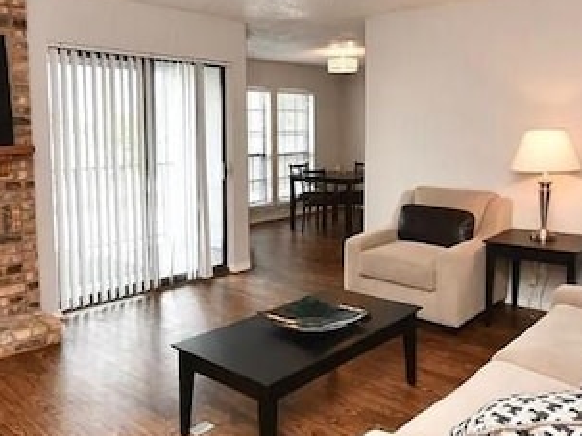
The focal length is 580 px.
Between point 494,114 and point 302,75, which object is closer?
point 494,114

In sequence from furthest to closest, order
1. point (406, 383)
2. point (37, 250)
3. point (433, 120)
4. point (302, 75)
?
point (302, 75)
point (433, 120)
point (37, 250)
point (406, 383)

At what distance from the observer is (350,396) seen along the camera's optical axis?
2936mm

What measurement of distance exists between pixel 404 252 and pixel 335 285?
1.09 meters

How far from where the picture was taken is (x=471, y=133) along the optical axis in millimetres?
4498

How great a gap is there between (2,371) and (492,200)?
11.2ft

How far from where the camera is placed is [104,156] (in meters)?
4.35

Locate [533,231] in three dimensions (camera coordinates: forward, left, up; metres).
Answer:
(4.26, -1.74, -0.09)

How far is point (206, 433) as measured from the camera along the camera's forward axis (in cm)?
259

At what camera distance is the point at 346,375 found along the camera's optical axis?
10.4ft

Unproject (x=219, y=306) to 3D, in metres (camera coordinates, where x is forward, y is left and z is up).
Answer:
(4.44, 0.55, -0.67)

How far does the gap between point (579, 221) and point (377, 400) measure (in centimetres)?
215

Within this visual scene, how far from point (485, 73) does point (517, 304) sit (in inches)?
68.6

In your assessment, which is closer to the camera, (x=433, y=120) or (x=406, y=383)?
(x=406, y=383)

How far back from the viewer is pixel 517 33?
4.16m

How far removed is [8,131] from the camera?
3.63m

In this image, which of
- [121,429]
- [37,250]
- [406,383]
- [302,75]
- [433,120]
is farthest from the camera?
[302,75]

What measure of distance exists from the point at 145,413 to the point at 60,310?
5.69ft

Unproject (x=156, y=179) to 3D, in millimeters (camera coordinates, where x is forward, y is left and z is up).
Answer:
(4752, 1119, 324)

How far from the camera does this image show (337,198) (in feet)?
25.6

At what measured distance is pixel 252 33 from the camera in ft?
19.4

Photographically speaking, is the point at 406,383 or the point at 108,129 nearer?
the point at 406,383

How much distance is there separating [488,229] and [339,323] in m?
2.02
